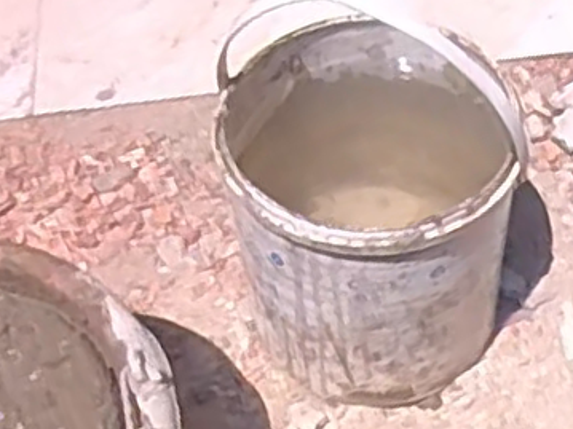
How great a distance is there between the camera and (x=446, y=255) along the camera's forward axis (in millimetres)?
535

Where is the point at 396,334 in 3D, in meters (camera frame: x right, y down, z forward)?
(0.068, 0.072, 0.584)

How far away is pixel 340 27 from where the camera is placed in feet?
2.040

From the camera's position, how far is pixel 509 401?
65.6cm

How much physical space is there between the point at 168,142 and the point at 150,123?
2.4cm

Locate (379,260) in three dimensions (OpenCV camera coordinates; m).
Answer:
(0.052, 0.025, 0.526)

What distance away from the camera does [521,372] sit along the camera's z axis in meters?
0.669

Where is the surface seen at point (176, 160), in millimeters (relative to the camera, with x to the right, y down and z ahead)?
(-87, -45, 811)

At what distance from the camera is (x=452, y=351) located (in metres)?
0.625

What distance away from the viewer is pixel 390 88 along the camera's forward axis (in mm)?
629

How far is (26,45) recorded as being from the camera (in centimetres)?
85.9

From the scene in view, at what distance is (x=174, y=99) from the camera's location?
82.9 centimetres

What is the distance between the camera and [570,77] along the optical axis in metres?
0.791

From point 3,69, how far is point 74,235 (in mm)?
177
